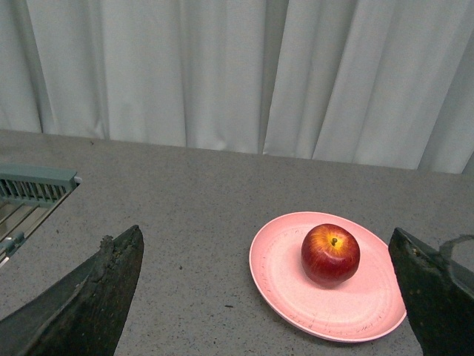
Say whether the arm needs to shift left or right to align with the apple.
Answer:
Right for the apple.
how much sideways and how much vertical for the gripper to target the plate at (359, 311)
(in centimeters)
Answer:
Correction is 15.4 centimeters to the right and 27.6 centimeters down.
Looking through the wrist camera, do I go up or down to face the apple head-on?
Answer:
Move the hand down.
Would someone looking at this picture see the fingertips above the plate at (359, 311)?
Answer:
Yes.
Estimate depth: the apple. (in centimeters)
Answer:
The depth is 38.8 centimeters.
